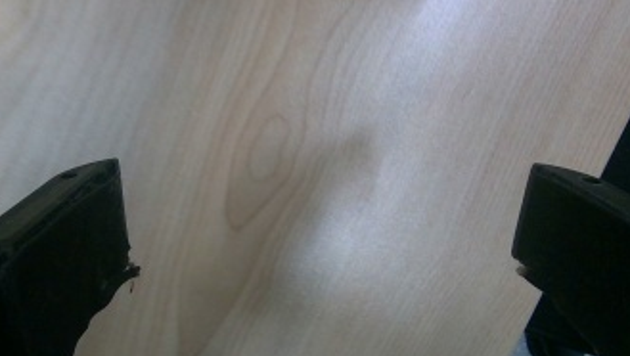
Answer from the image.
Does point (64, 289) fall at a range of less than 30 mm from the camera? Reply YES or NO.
NO.
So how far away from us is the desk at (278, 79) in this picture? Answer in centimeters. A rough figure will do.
15 cm.
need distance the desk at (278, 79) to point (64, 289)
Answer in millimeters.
101 mm.
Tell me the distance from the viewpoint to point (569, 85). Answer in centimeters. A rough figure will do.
16 cm.
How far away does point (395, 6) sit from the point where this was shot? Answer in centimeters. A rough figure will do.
15 cm.
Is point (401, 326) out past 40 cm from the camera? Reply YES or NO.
NO.
